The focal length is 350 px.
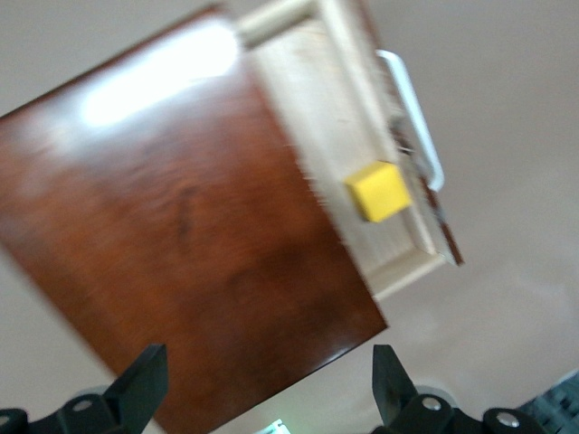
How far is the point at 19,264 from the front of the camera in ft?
0.953

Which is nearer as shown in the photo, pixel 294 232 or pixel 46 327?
pixel 294 232

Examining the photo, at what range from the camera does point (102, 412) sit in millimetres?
103

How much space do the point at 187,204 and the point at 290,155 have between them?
0.099 m

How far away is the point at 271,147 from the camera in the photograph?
0.304 metres

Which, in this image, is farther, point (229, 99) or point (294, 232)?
point (294, 232)

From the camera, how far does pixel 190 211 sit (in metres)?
0.305

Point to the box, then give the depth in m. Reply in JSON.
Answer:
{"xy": [181, 244], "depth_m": 0.310}

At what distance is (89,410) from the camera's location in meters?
0.103

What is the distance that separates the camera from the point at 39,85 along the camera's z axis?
440 mm

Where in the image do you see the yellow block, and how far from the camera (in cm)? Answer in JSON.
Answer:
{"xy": [378, 191], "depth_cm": 38.5}

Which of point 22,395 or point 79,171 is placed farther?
point 22,395

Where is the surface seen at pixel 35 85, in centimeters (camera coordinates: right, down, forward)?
(-32.5, -17.2, 44.0)

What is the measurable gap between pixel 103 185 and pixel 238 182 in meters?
0.110

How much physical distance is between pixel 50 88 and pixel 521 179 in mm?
724

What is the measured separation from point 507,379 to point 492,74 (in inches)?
23.00

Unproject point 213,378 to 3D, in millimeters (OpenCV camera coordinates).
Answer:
(-78, 158, 349)

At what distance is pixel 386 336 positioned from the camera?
2.056ft

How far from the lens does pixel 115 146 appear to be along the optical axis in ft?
0.925

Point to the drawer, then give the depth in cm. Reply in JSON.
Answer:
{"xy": [335, 117], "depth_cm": 39.0}
